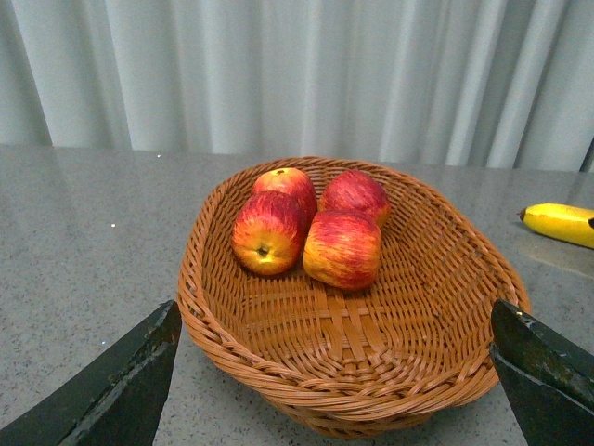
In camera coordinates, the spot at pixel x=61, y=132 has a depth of 26.4 in.
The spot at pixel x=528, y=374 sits 3.3 in from the camera.
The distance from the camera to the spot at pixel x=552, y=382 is 3.0 in.
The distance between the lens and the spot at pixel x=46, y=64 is 24.1 in.
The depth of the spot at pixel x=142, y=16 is 22.9 in.
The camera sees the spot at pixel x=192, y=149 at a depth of 27.8 in.
